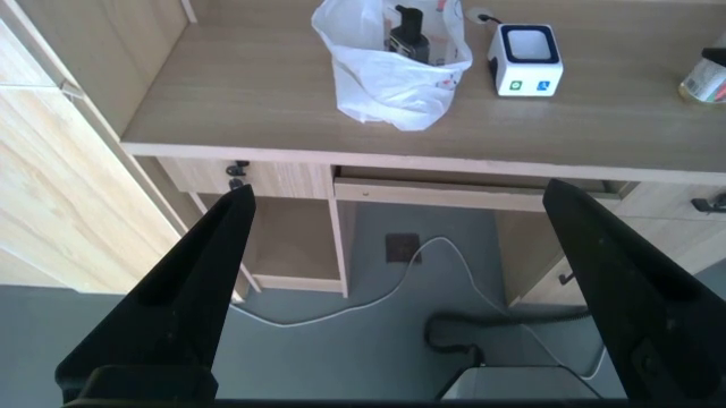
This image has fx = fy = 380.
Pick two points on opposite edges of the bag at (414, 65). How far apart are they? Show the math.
Real span ≈ 20.6 cm
Opposite edges: (332, 65), (471, 65)
Apparent span = 471 − 332 = 139 px
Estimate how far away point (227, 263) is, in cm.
10.8
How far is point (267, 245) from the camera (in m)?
1.110
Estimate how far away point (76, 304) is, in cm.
114.4
